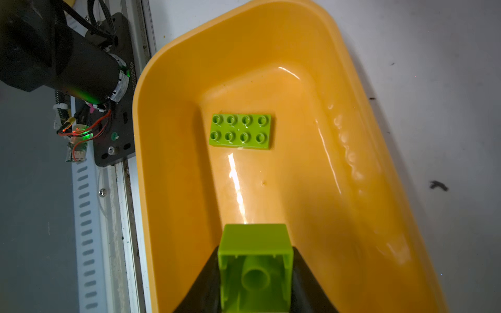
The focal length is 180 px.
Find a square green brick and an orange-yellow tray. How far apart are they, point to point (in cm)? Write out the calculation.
Square green brick: pixel (237, 131), depth ≈ 17.7 cm
Orange-yellow tray: pixel (263, 61), depth ≈ 17.7 cm
Gap in the image plane ≈ 7.0 cm
Depth gap = 17.7 − 17.7 = 0.0 cm
Total distance = √(gap in the image plane² + depth gap²) = √(7.0² + 0.0²) = 7.0 cm
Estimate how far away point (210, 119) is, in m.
0.197
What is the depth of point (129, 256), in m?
0.203
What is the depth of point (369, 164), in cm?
10.5
